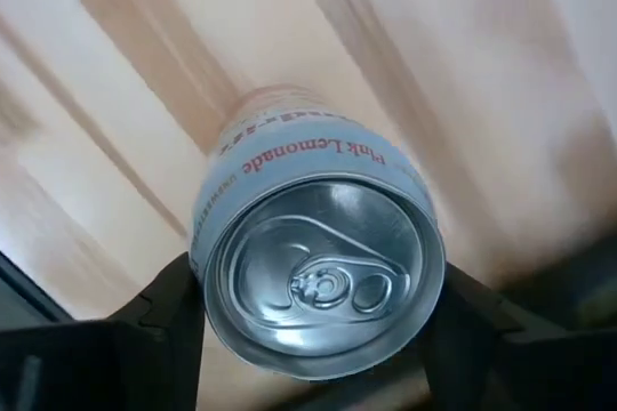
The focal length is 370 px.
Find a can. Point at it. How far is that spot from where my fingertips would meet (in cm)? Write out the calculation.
Where the fingertips would meet: pixel (312, 269), depth ≈ 10.9 cm
Can: pixel (317, 255), depth ≈ 8.1 cm
Forward = object depth - fingertip depth = 8.1 - 10.9 = -2.8 cm
Right of the fingertips ≈ -0.2 cm
Down from the fingertips ≈ -0.8 cm
Straight-line distance = √(forward² + right² + down²) = √((-2.8)² + (-0.2)² + (-0.8)²) = 2.9 cm
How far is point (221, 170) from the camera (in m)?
0.09
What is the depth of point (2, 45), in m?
0.18
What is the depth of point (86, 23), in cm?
17.2
